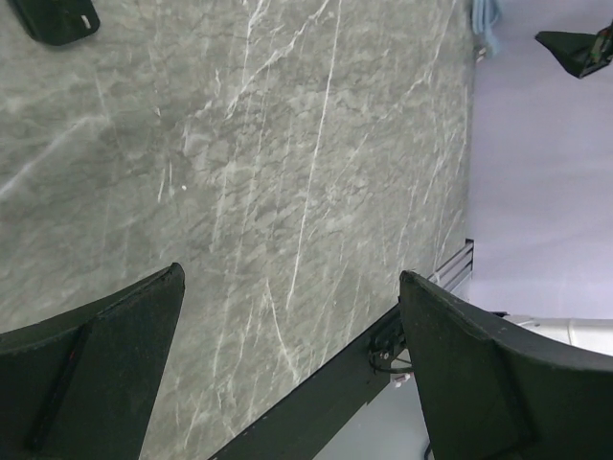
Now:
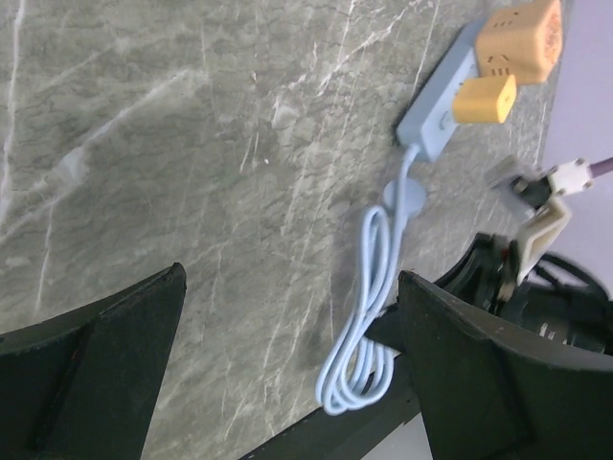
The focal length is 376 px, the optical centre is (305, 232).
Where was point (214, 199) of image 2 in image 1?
[135, 231]
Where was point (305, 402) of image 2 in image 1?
[261, 400]
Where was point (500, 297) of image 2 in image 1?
hidden
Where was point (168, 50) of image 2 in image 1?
[63, 101]
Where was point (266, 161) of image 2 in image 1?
[184, 187]
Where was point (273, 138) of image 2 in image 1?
[187, 165]
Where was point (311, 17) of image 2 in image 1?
[208, 47]
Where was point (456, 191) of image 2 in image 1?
[386, 182]
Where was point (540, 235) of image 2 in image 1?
moved
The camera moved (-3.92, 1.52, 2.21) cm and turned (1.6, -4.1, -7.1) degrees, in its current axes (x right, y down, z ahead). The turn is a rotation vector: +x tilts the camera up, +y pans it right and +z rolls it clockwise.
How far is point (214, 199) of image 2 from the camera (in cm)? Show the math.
Same point in image 1: (135, 231)
Lens distortion: small
With the camera's turn undone = (135, 231) rotated by (-1.6, 4.1, 7.1) degrees = (167, 223)
Shift in x = 167 − 214 = -47 px
Pixels from centre = 167 − 305 = -138 px
Depth = (focal length × move right − pixels from centre × move ahead) / shift = (376 × (-3.92) − (-138) × 2.21) / (-47) = (-1473.92 − (-304.98)) / (-47) = -1168.94 / (-47) = 24.9 cm
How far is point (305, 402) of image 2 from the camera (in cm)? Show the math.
Same point in image 1: (261, 400)
Lens distortion: small
With the camera's turn undone = (261, 400) rotated by (-1.6, 4.1, 7.1) degrees = (267, 406)
Shift in x = 267 − 305 = -38 px
Pixels from centre = 267 − 305 = -38 px
Depth = (focal length × move right − pixels from centre × move ahead) / shift = (376 × (-3.92) − (-38) × 2.21) / (-38) = (-1473.92 − (-83.98)) / (-38) = -1389.94 / (-38) = 36.6 cm
